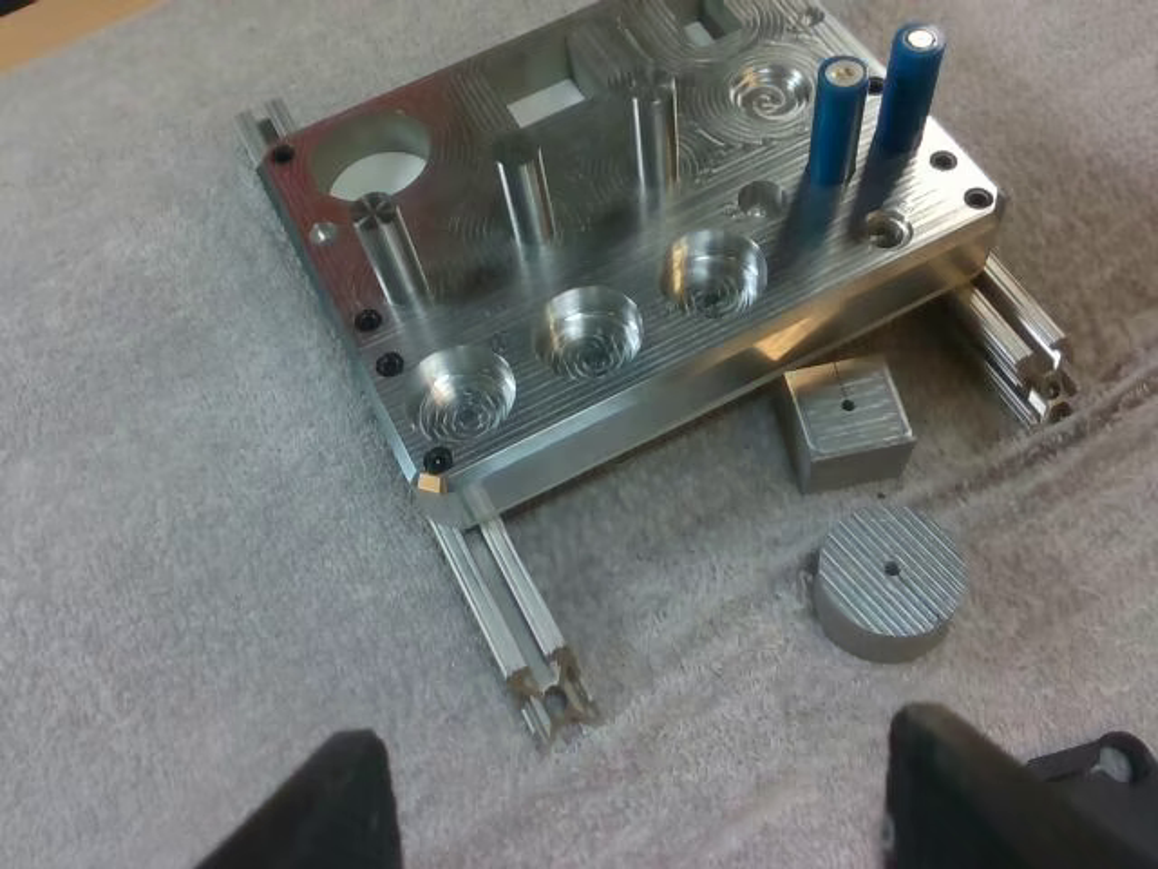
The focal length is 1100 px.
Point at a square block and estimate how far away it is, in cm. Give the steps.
Position in the image: (845, 426)
Edge pixels: (830, 362), (861, 483)
Apparent size = sqrt((861 - 830)^2 + (483 - 362)^2) = 125 px
Physical size: about 4.8 cm
Depth = focal length * physical size / apparent size = 1100 * 4.8 / 125 = 42.2 cm
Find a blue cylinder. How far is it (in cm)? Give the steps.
Position in the image: (918, 44)
Edge pixels: (886, 83), (931, 94)
Apparent size = sqrt((931 - 886)^2 + (94 - 83)^2) = 46 px
Physical size: about 1.7 cm
Depth = focal length * physical size / apparent size = 1100 * 1.7 / 46 = 40.7 cm
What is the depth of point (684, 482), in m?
0.435
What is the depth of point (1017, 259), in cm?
47.0
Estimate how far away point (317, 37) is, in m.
0.571
